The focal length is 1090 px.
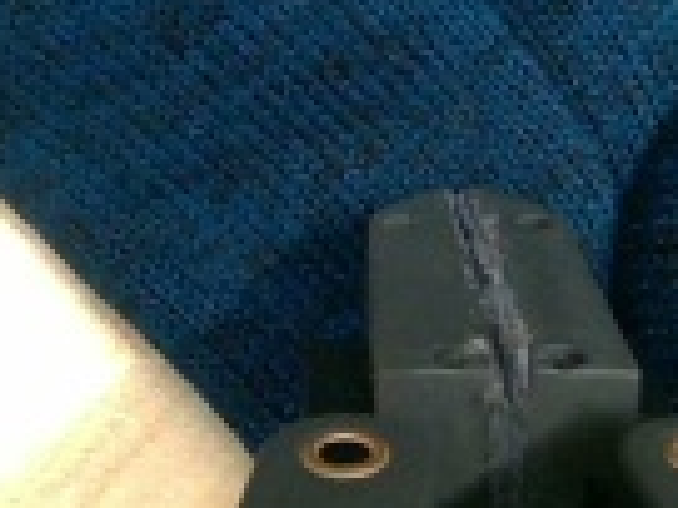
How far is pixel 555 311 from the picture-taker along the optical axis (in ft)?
0.266

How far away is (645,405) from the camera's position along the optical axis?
93mm

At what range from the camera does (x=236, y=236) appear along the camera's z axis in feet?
0.336

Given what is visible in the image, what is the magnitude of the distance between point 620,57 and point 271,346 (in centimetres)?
4.2

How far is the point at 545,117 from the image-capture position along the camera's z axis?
3.82 inches

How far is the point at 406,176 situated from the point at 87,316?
0.040 metres

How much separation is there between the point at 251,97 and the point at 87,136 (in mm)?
18

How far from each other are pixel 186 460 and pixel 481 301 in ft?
0.144

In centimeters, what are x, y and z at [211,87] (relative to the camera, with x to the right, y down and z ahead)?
(-1.4, -1.8, 11.6)

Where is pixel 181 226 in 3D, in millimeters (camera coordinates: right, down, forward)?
(-16, -3, 113)

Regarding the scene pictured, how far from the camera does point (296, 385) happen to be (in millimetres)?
91

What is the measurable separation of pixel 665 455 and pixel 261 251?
0.133 feet

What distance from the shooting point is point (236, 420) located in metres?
0.102

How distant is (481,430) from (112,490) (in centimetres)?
4.9

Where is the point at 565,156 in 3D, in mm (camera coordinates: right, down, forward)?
(20, -9, 96)

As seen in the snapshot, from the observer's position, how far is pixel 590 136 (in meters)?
0.098

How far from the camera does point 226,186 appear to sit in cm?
11.0

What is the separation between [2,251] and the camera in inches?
4.56
